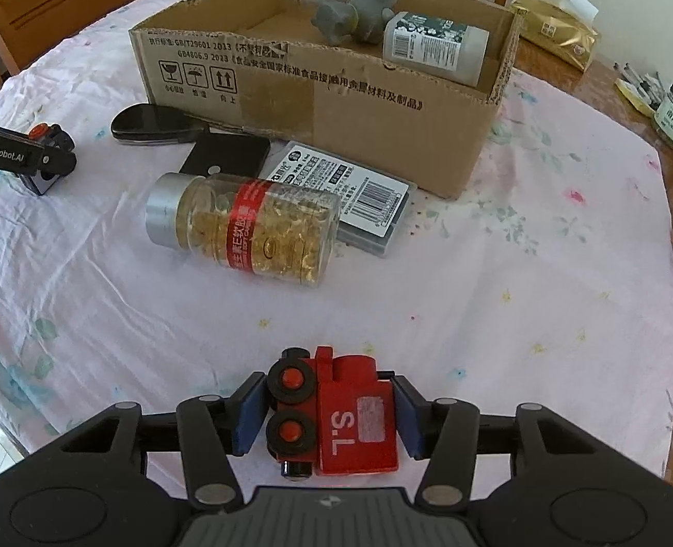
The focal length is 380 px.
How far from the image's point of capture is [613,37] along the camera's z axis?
0.834m

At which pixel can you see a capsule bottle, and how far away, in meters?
(250, 224), 0.164 meters

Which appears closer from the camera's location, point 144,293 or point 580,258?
point 144,293

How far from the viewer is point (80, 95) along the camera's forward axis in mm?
287

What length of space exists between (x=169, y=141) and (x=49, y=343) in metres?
0.163

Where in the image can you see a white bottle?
[434, 45]

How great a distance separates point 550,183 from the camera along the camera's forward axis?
0.836 ft

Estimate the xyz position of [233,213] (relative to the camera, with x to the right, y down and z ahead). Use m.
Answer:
(-0.046, -0.027, 0.165)

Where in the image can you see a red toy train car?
(356, 419)

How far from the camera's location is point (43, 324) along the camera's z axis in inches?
6.80

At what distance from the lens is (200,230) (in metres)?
0.169

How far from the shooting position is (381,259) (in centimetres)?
20.8

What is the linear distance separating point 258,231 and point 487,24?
0.344 metres

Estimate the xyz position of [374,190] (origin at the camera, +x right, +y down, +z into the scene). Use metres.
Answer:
(0.022, -0.049, 0.221)

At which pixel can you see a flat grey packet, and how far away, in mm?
[354,188], 220 mm

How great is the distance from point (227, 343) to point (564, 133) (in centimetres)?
33.5

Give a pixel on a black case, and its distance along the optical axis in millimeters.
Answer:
[227, 154], 235 millimeters

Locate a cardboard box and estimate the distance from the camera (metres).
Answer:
[343,99], 0.201 metres

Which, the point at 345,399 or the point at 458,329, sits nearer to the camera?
the point at 345,399

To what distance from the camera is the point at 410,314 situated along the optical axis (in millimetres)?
192

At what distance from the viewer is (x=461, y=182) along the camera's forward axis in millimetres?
214

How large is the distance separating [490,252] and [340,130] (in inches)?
4.50

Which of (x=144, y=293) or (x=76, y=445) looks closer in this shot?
(x=76, y=445)
